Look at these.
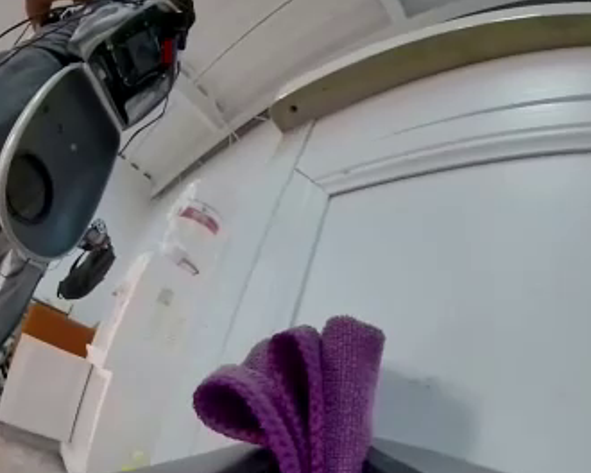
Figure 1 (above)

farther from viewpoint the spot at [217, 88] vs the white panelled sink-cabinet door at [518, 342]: the spot at [217, 88]
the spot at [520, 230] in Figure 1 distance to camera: 0.10 m
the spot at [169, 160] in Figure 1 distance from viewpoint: 3.54 m
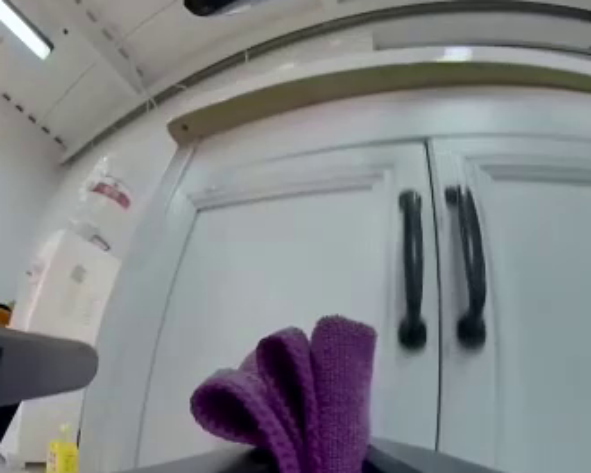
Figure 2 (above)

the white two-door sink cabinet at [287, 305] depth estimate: 0.20 m
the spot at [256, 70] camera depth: 1.89 m
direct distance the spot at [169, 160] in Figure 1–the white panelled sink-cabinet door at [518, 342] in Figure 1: 4.03 m
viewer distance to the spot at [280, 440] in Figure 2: 0.06 m
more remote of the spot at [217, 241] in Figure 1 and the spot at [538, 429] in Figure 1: the spot at [217, 241] in Figure 1
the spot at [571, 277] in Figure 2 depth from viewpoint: 0.13 m
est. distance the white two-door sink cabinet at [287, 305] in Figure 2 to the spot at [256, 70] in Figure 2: 2.12 m
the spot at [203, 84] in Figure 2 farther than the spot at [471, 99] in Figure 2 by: 1.97 m
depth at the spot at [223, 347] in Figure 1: 0.17 m
